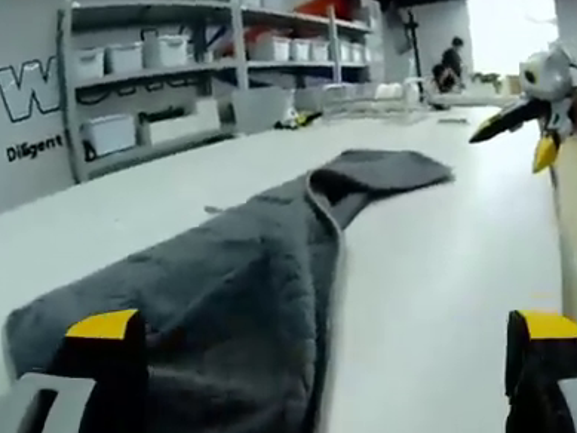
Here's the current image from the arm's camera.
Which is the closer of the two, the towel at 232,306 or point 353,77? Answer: towel at 232,306
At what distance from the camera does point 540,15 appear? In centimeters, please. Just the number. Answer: 325.5
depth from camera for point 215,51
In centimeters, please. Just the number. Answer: 295.6
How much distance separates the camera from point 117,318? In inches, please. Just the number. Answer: 3.8
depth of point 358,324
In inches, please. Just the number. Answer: 8.5
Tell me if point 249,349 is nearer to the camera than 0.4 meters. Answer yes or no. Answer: yes
